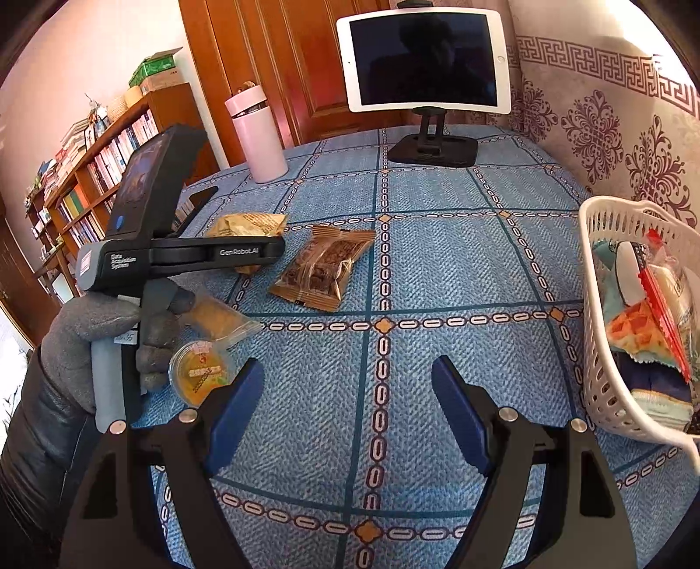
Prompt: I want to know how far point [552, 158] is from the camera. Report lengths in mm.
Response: about 296 millimeters

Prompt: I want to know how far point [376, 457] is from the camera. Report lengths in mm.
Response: about 117 millimeters

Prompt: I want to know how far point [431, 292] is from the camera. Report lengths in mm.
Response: about 185 millimeters

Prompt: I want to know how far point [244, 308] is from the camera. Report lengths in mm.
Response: about 212 millimeters

